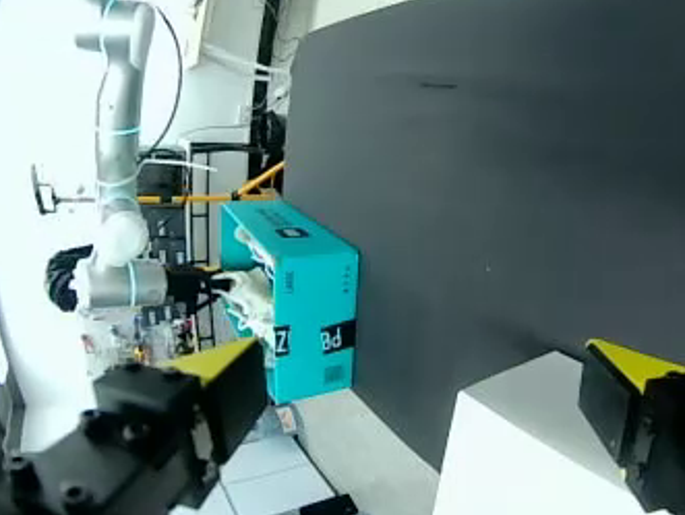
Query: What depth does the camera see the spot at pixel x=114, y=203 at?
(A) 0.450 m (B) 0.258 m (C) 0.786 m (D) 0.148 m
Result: C
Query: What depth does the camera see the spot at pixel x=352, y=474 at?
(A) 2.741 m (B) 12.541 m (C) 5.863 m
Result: A
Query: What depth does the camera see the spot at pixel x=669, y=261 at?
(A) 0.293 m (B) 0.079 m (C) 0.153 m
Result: A
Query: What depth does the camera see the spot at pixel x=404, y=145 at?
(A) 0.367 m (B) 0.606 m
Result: B
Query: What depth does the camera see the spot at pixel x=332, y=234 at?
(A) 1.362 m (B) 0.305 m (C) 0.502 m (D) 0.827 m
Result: D
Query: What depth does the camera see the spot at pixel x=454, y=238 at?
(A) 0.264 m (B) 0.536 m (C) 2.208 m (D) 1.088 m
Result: B
